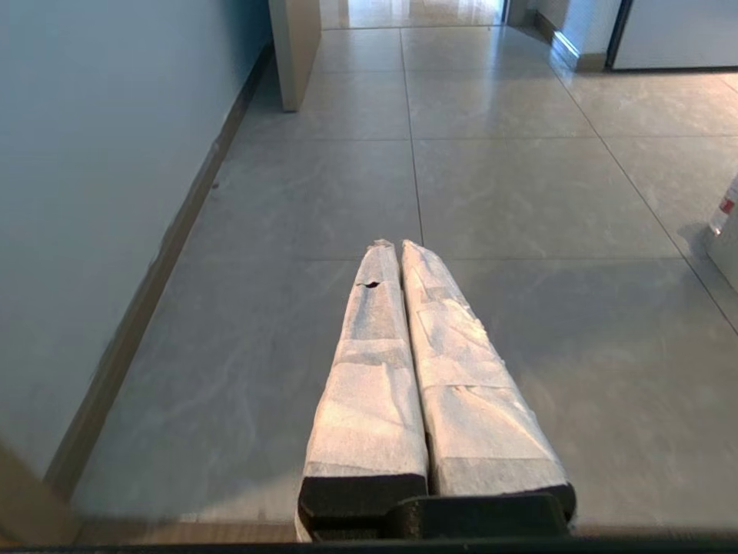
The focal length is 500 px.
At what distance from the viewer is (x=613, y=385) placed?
915 millimetres

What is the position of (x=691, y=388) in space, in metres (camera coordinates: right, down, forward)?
(0.578, 0.200, 0.912)

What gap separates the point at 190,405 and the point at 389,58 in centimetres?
182.8

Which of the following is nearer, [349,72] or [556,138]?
[556,138]

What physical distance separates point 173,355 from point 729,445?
0.992m

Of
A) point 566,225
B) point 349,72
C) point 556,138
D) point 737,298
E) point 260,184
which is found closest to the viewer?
point 737,298

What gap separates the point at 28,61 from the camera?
2.251ft

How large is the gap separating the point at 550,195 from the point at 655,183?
0.310m

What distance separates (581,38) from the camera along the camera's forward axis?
6.663ft

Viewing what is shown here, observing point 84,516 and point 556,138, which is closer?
point 84,516

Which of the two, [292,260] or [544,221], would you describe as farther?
[544,221]

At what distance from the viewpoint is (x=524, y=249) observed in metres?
1.209

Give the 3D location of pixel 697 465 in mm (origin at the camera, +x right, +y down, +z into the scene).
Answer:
(520, 300, 802)

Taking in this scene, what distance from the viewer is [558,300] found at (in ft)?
3.552

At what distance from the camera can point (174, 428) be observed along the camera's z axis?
2.777 feet

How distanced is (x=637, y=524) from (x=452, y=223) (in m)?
0.773

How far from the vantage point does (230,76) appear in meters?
1.653

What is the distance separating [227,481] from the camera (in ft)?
2.549

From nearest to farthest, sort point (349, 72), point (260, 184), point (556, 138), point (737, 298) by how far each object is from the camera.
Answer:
1. point (737, 298)
2. point (260, 184)
3. point (556, 138)
4. point (349, 72)

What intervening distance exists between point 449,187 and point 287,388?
78.0cm

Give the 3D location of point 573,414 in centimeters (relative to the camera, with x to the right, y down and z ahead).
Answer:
(35.0, 23.8, 87.1)

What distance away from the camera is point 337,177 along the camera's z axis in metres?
1.470

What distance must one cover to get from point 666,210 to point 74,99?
1364mm
